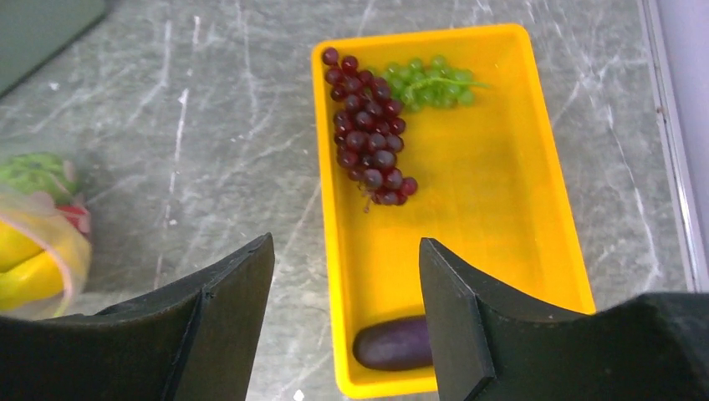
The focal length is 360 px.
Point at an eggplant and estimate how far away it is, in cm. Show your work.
Location: (392, 346)
Endpoints: (387, 322), (395, 370)
Span in pixels = √((395 − 387)² + (370 − 322)²) = 49 px
Actual span ≈ 4.5 cm
Depth = focal length × actual span / span in pixels = 360 × 4.5 / 49 = 33.1 cm
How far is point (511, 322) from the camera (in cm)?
6.0
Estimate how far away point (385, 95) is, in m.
0.394
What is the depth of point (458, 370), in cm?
9.1
